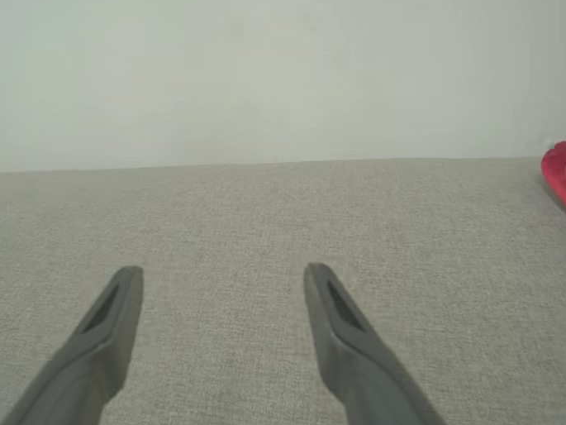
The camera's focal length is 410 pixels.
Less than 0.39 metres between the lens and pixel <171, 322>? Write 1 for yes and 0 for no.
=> 1
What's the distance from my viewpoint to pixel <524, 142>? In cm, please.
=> 56.6 centimetres.
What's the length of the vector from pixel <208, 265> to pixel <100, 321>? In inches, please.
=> 7.3 inches.
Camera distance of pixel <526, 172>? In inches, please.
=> 14.8 inches.
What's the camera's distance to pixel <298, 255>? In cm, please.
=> 27.3 centimetres.
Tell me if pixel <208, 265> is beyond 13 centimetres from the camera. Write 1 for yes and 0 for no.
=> 1
